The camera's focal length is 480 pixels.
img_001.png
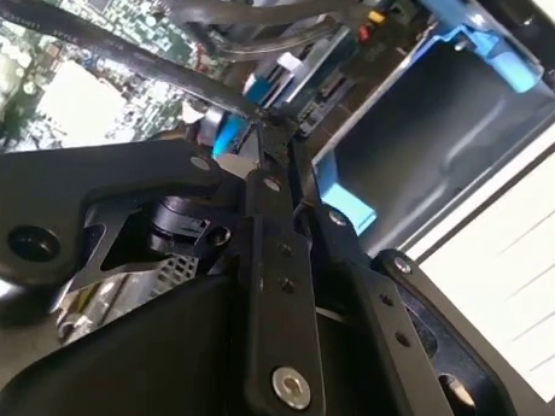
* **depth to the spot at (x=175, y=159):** 104 millimetres
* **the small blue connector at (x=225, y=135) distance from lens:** 214 millimetres
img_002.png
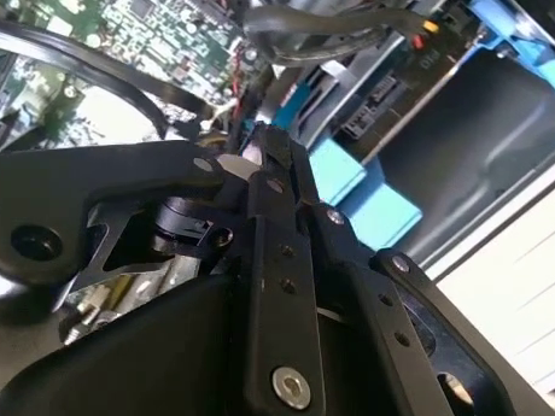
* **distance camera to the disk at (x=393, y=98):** 178 millimetres
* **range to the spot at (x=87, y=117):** 320 millimetres
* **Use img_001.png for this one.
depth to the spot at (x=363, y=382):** 79 millimetres
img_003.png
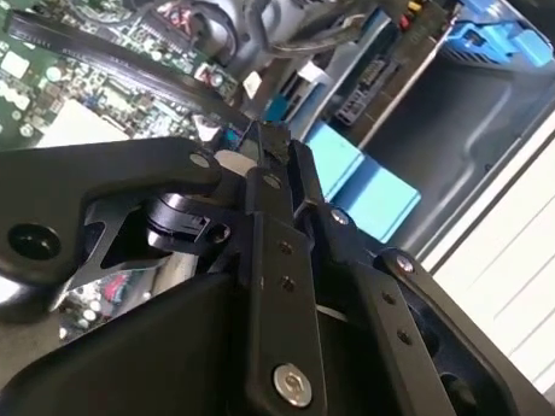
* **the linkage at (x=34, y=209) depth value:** 71 millimetres
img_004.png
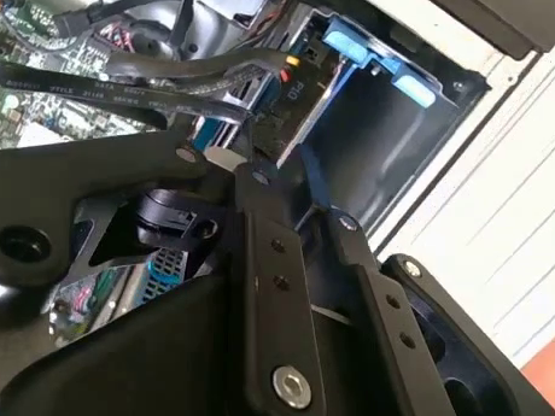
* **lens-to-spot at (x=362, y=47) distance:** 168 millimetres
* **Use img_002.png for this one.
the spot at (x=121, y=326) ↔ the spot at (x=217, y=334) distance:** 15 millimetres
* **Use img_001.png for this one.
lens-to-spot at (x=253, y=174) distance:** 119 millimetres
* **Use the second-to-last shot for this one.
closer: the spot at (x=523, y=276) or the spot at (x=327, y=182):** the spot at (x=327, y=182)
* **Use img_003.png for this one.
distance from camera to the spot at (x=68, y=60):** 286 millimetres
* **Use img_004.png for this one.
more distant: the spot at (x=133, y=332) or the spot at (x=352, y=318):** the spot at (x=352, y=318)
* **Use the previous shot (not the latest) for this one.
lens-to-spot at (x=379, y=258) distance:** 116 millimetres
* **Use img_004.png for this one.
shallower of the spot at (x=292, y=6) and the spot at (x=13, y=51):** the spot at (x=292, y=6)
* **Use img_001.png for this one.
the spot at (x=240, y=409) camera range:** 62 millimetres
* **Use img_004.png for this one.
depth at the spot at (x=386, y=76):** 267 millimetres
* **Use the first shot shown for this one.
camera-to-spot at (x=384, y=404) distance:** 73 millimetres
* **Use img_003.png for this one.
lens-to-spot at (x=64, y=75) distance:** 289 millimetres
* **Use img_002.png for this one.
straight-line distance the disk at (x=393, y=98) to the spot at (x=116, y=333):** 141 millimetres
